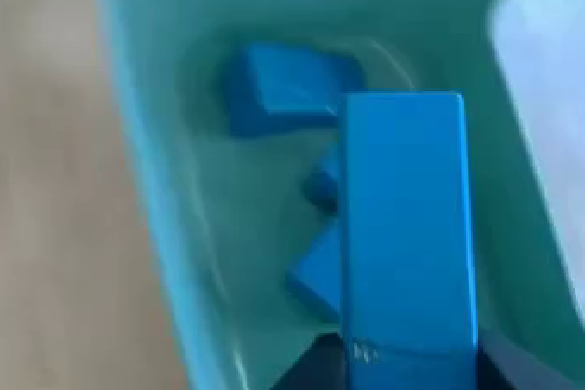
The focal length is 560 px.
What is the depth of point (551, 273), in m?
0.234
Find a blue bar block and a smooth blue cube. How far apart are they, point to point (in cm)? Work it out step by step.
Blue bar block: at (411, 318), depth ≈ 9.6 cm
Smooth blue cube: at (314, 275), depth ≈ 22.2 cm
Difference in the image plane ≈ 2.5 cm
Depth difference = 22.2 − 9.6 = 12.6 cm
Distance = √(difference in the image plane² + depth difference²) = √(2.5² + 12.6²) = 12.8 cm
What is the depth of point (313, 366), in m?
0.089
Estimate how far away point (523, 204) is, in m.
0.240
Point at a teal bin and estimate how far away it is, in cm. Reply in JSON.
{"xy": [387, 7], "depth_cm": 23.7}
